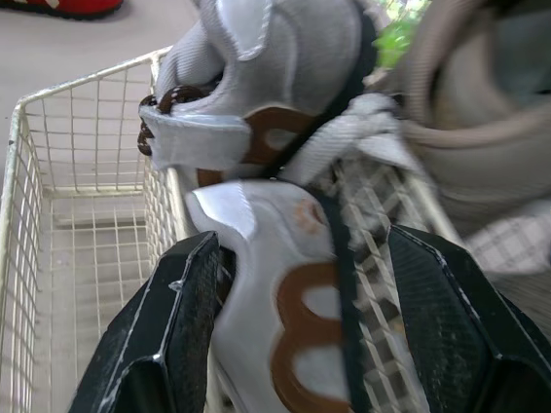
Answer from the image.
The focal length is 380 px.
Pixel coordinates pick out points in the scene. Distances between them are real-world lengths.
The spot at (x=414, y=258) lies at a distance from the spot at (x=399, y=287) of about 1.3 cm.
The spot at (x=515, y=185) lies at a distance from the spot at (x=89, y=395) of about 12.2 cm.
The spot at (x=231, y=198) lies at a distance from the spot at (x=457, y=97) of about 8.2 cm.
When the spot at (x=457, y=97) and the spot at (x=399, y=287) are compared by distance to the camera, the closer is the spot at (x=399, y=287).
The spot at (x=89, y=395) is at a depth of 5.7 cm.
In camera coordinates, the spot at (x=231, y=198) has a depth of 13.4 cm.
The depth at the spot at (x=451, y=282) is 7.1 cm.
Comparing how far the spot at (x=414, y=258) and the spot at (x=515, y=185) are from the camera, the farther is the spot at (x=515, y=185).
